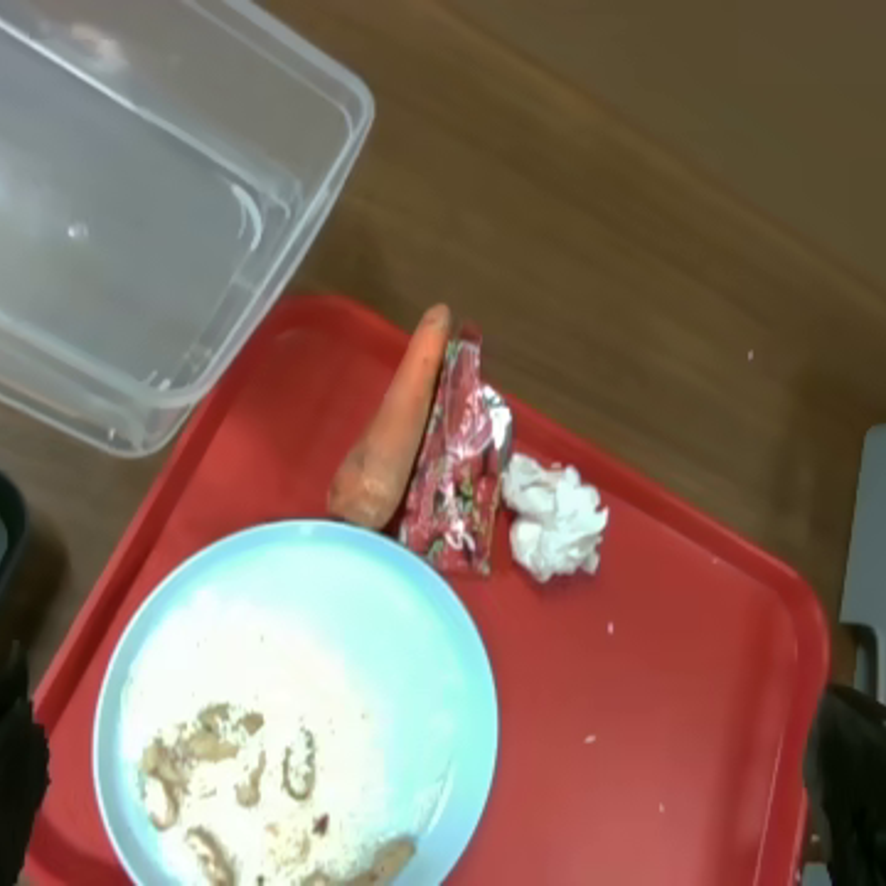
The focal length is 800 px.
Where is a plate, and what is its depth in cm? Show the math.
Position in the image: (296, 714)
Edges: (99, 702), (495, 702)
Size in the image = 495 - 99 = 396 px
Real size: about 18.3 cm
Distance from the camera = focal length * real size / size in the image = 800 * 18.3 / 396 = 37.0 cm
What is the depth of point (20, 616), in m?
0.340
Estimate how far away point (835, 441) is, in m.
0.581
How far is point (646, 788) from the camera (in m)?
0.437
